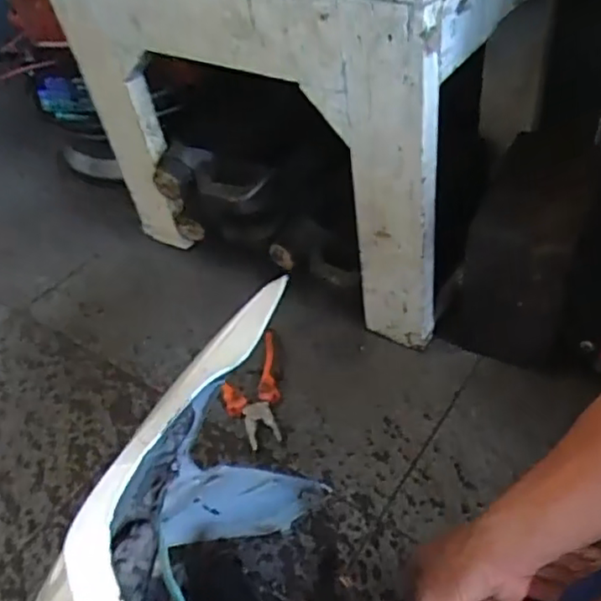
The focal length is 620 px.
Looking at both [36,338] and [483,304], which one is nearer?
[483,304]

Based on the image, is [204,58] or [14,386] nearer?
[204,58]

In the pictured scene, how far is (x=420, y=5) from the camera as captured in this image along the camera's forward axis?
0.482m

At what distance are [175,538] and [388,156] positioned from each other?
0.426m

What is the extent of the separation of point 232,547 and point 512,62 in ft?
2.223

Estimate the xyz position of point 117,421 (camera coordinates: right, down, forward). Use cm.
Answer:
(-21.4, 14.3, 75.5)

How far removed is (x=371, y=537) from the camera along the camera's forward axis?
2.035ft

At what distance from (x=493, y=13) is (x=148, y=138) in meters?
0.457

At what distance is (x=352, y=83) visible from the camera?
567 mm

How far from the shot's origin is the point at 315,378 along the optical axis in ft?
2.501

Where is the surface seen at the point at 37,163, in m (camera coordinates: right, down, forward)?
(-0.439, -0.230, 1.081)

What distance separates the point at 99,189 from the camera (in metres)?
1.062

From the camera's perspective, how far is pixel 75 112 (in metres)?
0.957

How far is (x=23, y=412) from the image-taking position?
2.585 ft

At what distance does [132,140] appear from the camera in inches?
33.77

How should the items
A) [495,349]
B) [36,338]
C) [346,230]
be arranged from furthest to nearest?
[36,338]
[346,230]
[495,349]

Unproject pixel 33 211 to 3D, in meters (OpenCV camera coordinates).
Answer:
(-0.431, -0.145, 1.047)

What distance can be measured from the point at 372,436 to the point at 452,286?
22.2 cm

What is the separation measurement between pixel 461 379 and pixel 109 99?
562 millimetres

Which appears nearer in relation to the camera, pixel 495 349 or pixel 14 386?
pixel 495 349

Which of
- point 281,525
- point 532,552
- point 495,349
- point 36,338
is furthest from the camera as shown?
point 36,338

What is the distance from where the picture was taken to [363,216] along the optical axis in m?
0.671

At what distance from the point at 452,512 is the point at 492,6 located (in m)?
0.496
